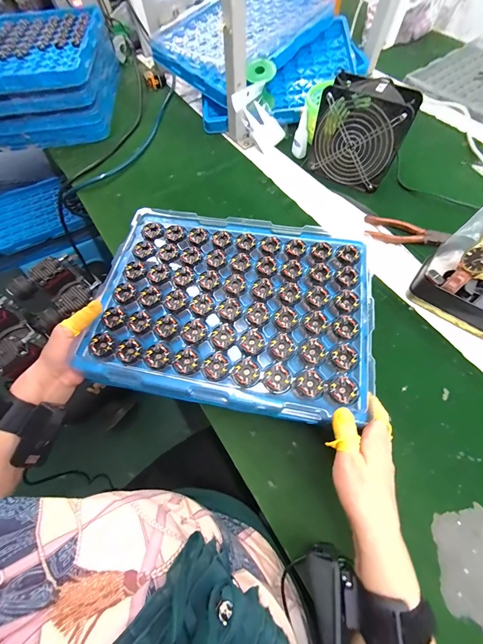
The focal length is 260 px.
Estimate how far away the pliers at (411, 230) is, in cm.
46.3
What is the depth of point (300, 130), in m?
0.533
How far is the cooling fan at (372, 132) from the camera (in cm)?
47.5
